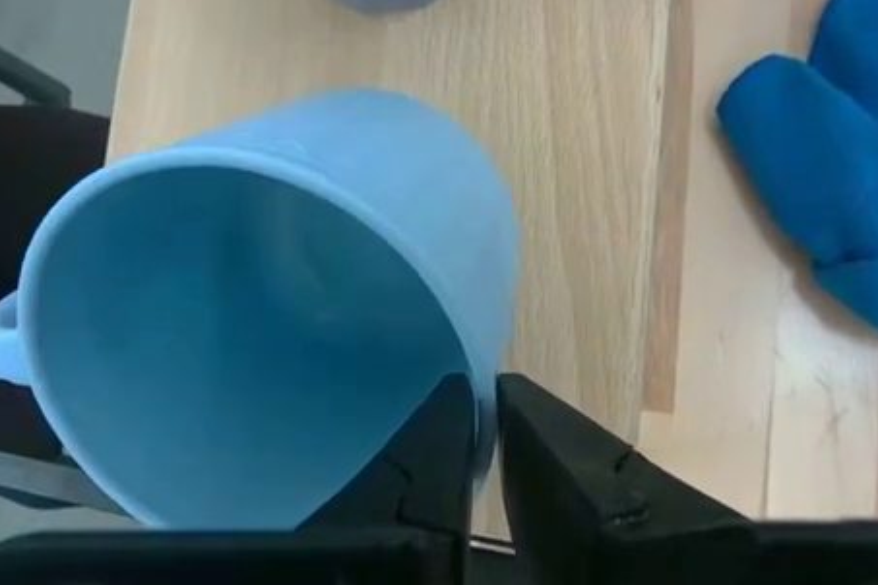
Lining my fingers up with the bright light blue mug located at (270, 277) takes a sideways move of 5 cm left.
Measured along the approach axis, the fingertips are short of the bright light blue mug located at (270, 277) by 6 cm.
